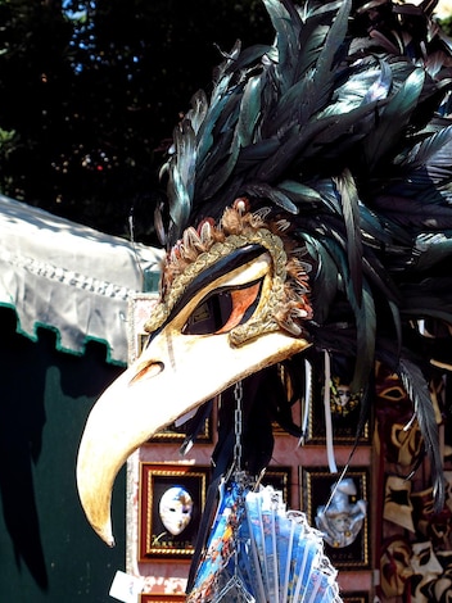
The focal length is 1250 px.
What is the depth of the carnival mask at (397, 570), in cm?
488.3
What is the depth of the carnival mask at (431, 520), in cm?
480.1
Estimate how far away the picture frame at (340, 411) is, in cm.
485.5
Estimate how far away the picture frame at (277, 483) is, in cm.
482.0
